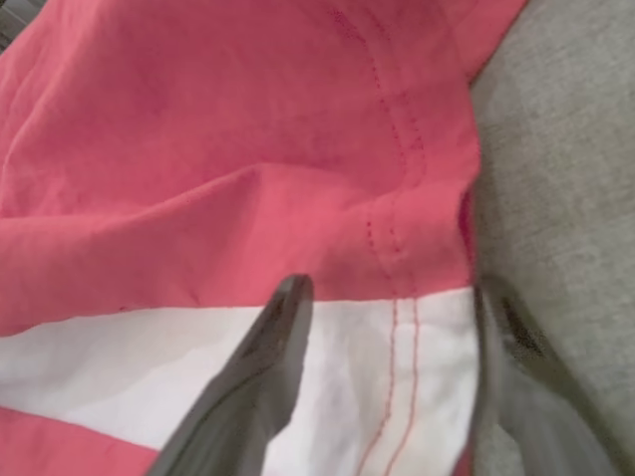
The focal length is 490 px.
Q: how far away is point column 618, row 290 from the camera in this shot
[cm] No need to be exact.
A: About 8 centimeters
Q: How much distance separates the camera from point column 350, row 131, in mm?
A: About 127 millimeters
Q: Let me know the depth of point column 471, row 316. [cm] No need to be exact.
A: About 9 centimeters
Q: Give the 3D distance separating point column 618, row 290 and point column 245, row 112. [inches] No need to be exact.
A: About 4 inches
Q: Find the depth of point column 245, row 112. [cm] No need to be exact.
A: About 14 centimeters
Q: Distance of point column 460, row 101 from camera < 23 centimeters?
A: Yes
